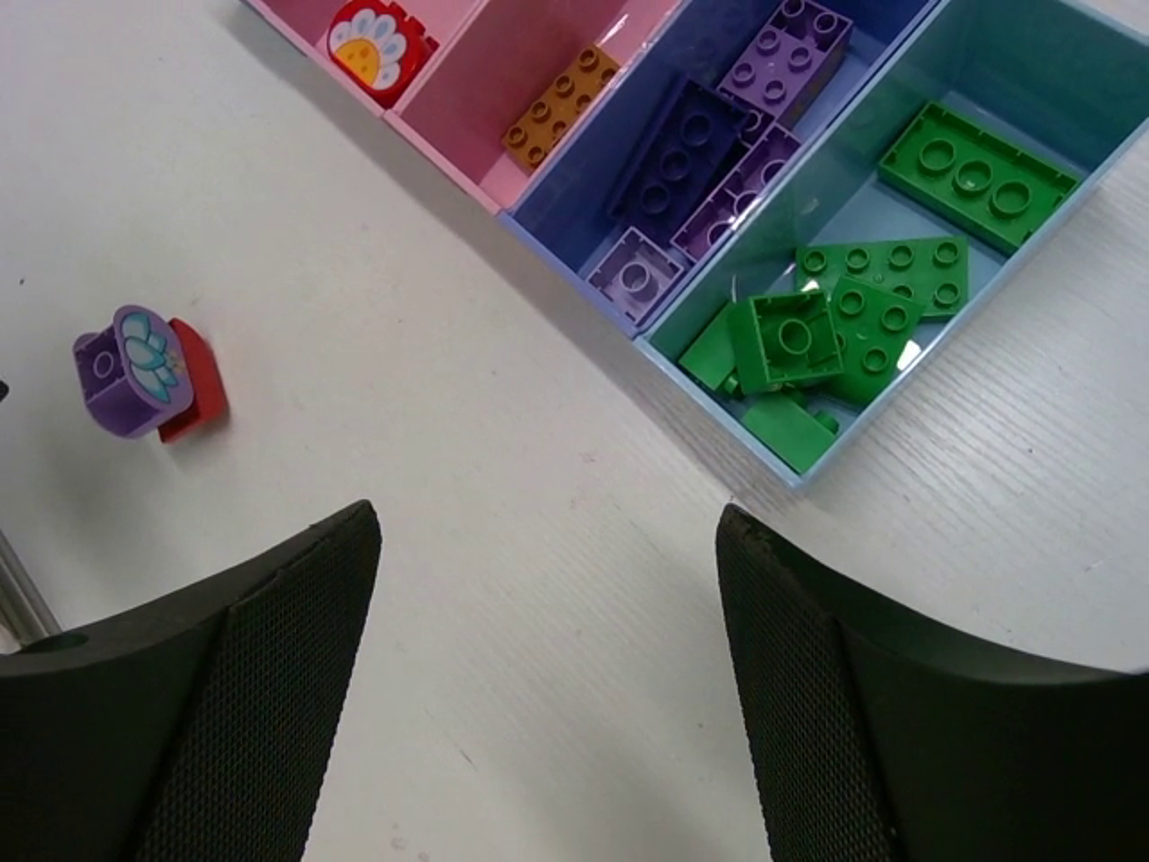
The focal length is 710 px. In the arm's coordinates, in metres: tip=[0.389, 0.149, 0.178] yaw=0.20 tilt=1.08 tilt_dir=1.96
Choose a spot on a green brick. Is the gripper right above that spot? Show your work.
Green brick: at (982, 184)
Going straight down, the gripper lands at: (685, 538)
Offset right in the picture ≈ 0.121 m
Offset up in the picture ≈ 0.136 m
Picture right, in the arm's axes = (cos(yaw), sin(yaw)) = (cos(0.20), sin(0.20)) = (0.980, 0.199)
Picture up, in the arm's axes = (-sin(yaw), cos(yaw)) = (-0.199, 0.980)
Move = offset right × picture right + offset up × picture up = 0.121 × (0.980, 0.199) + 0.136 × (-0.199, 0.980) = (0.092, 0.157) m
Target = tip + move = (0.389, 0.149) + (0.092, 0.157) = (0.481, 0.306) m
Distance to move = √(0.092² + 0.157²) = 0.182 m
Lined up (within 0.02 m)? 0.182 ≥ 0.02, so no
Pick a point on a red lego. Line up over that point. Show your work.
Red lego: at (377, 43)
Going straight down, the gripper lands at: (685, 538)
Offset right in the picture ≈ -0.142 m
Offset up in the picture ≈ 0.242 m
Picture right, in the arm's axes = (cos(yaw), sin(yaw)) = (cos(0.20), sin(0.20)) = (0.980, 0.199)
Picture up, in the arm's axes = (-sin(yaw), cos(yaw)) = (-0.199, 0.980)
Move = offset right × picture right + offset up × picture up = -0.142 × (0.980, 0.199) + 0.242 × (-0.199, 0.980) = (-0.187, 0.209) m
Target = tip + move = (0.389, 0.149) + (-0.187, 0.209) = (0.202, 0.358) m
Distance to move = √((-0.187)² + 0.209²) = 0.280 m
Lined up before moving (within 0.02 m)? 0.280 ≥ 0.02, so no
